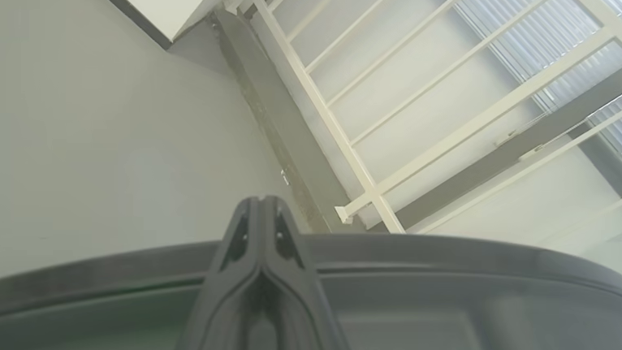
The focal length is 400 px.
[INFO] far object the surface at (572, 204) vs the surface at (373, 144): the surface at (373, 144)
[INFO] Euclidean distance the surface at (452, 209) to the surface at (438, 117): 0.25 m
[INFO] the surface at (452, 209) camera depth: 1.09 m
